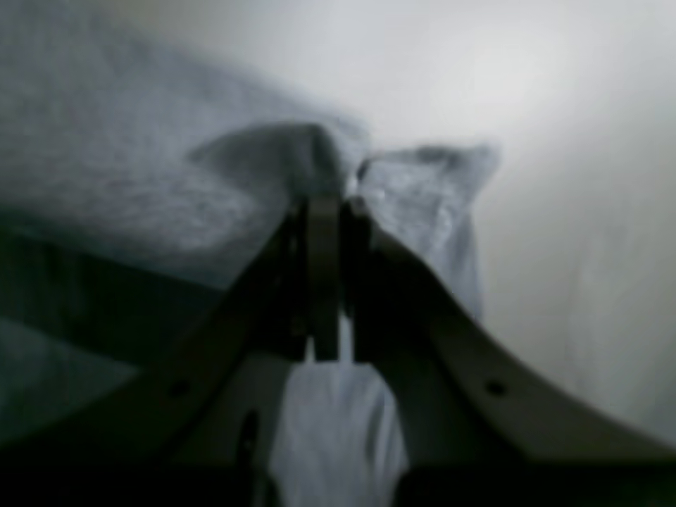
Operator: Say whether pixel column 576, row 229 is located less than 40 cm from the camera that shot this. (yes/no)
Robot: Yes.
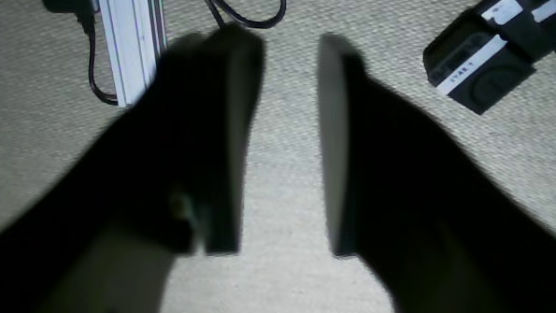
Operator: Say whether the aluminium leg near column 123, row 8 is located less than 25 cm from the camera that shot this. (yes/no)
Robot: No.
